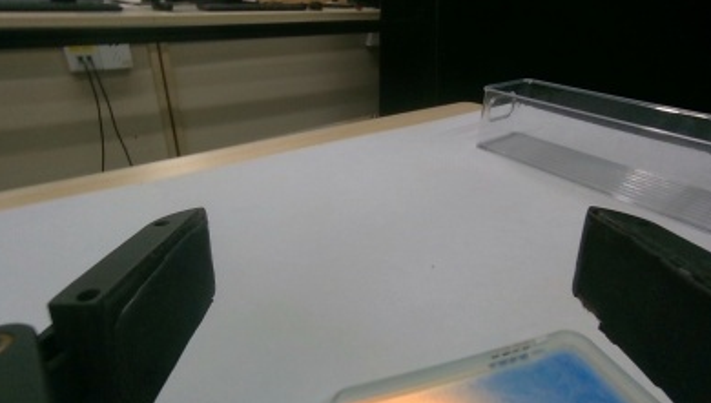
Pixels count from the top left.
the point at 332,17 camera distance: 1271 mm.
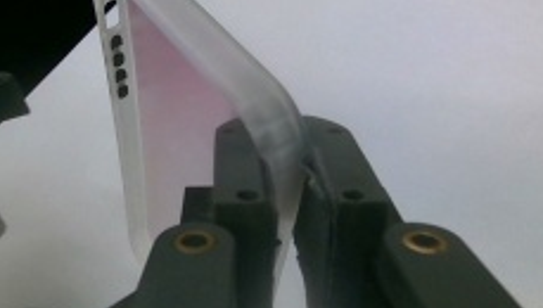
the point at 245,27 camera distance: 424 mm.
